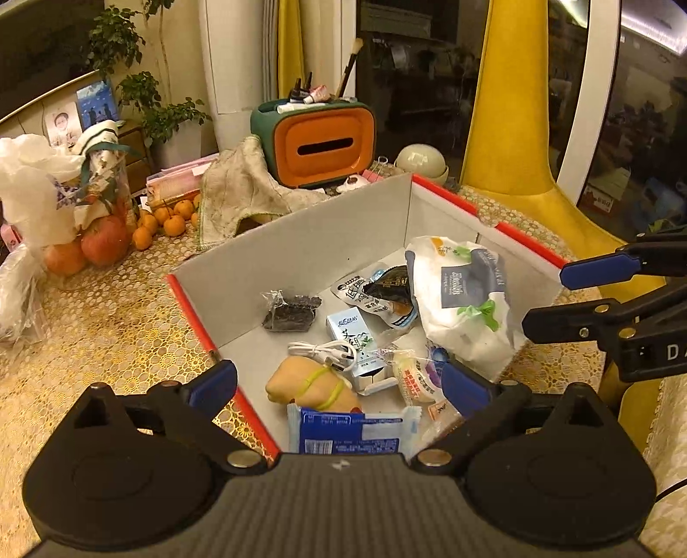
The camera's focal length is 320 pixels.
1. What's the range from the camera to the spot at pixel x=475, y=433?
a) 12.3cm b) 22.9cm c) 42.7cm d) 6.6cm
d
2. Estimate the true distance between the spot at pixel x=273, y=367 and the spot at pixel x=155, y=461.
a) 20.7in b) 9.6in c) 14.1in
b
